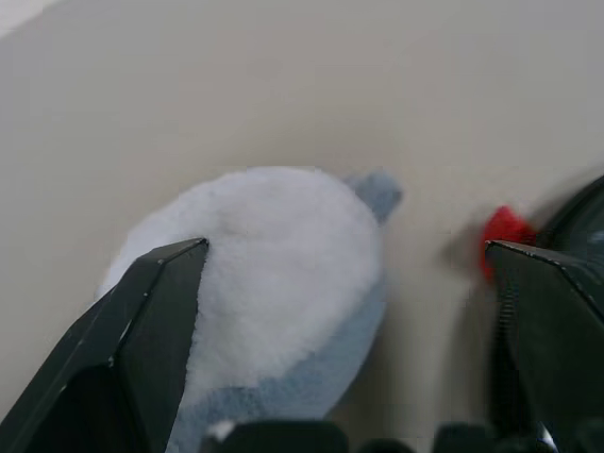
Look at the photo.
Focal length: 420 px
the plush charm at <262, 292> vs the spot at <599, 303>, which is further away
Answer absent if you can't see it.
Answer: the plush charm at <262, 292>
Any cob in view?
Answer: no
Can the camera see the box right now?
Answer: no
